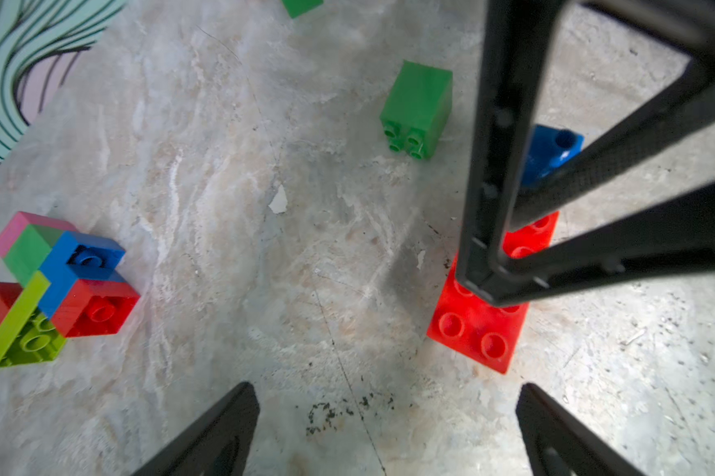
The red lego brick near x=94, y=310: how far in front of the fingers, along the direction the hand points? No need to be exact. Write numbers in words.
Nine centimetres
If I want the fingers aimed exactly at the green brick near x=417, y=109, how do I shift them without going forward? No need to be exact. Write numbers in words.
Two centimetres right; eight centimetres up
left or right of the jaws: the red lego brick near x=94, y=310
Left
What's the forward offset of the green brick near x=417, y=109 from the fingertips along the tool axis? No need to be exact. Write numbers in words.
Twelve centimetres
